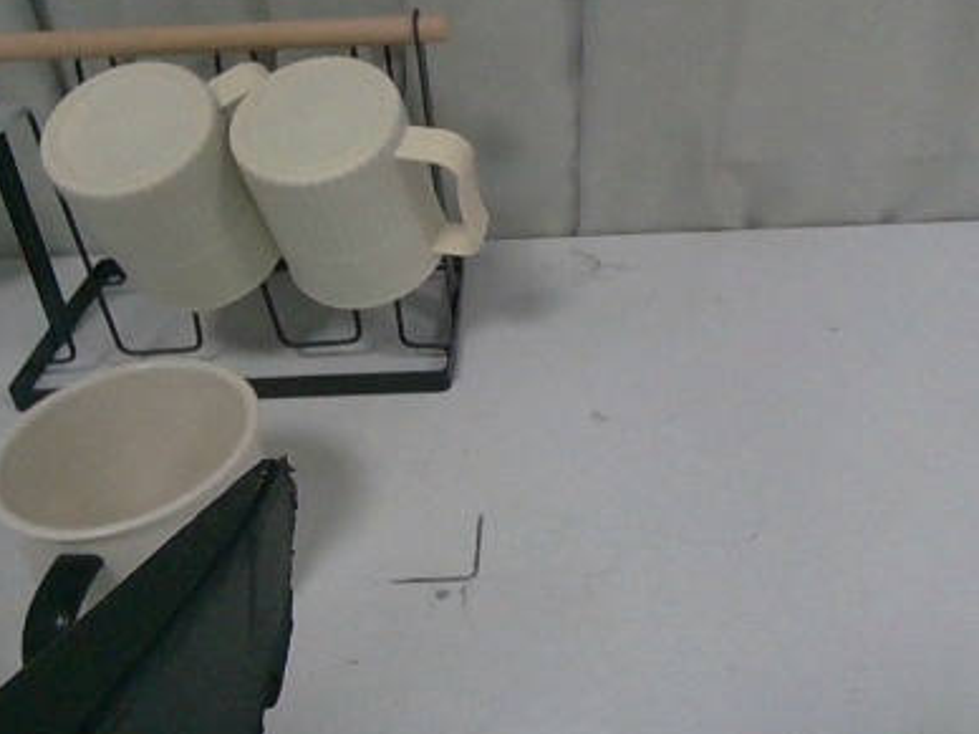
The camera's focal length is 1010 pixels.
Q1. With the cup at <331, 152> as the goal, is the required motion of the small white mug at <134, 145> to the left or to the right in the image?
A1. right

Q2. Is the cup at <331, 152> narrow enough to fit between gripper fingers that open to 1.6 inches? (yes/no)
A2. no

